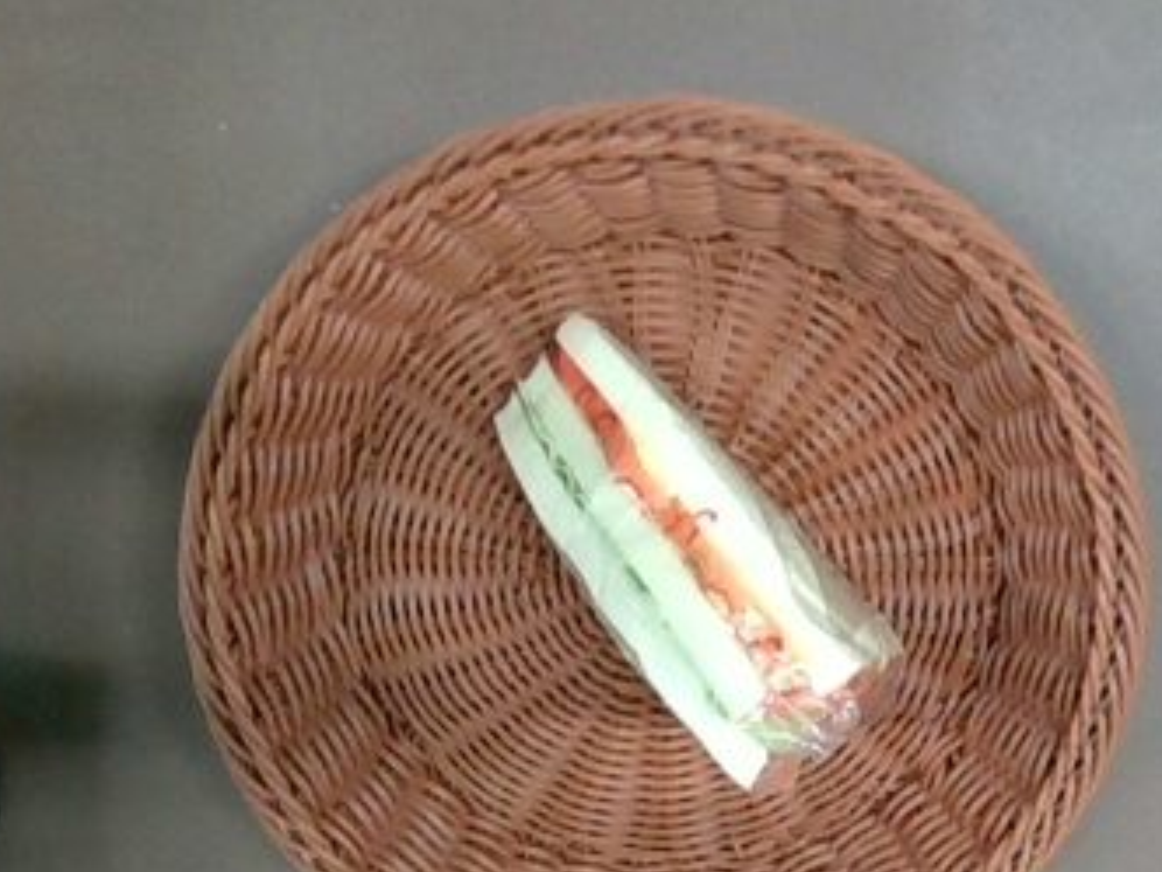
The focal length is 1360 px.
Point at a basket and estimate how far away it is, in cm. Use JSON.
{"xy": [316, 726], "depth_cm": 44.4}
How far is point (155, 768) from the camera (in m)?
0.482
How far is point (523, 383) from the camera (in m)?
0.420
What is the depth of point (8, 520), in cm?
46.0
